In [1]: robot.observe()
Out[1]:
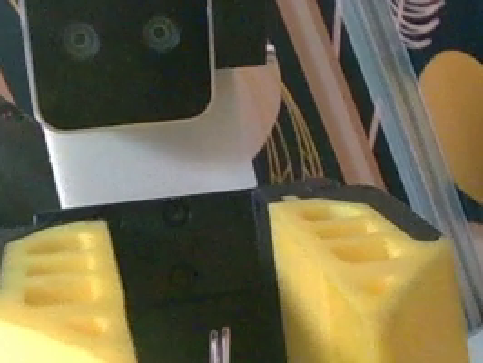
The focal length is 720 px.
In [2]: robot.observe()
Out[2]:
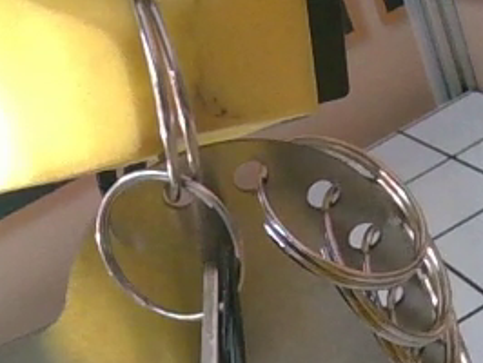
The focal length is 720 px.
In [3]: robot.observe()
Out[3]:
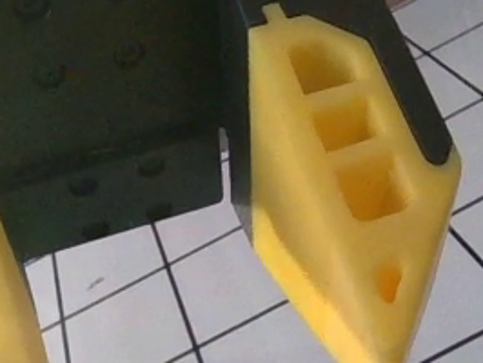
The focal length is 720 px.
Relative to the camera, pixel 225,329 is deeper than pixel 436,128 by 404 mm.
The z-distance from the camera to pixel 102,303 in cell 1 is 108 mm.
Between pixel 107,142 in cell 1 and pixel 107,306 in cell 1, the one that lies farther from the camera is pixel 107,142 in cell 1.
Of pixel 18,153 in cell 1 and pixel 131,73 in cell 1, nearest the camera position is pixel 131,73 in cell 1.
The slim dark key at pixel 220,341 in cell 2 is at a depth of 80 mm.
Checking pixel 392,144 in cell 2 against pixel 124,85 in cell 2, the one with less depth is pixel 124,85 in cell 2.
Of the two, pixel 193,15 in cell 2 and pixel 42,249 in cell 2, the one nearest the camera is pixel 193,15 in cell 2.
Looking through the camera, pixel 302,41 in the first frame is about 821 mm away.
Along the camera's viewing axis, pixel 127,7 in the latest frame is 136 mm out.
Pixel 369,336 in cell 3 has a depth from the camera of 104 mm.
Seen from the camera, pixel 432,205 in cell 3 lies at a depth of 112 mm.
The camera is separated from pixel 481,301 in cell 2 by 530 mm.
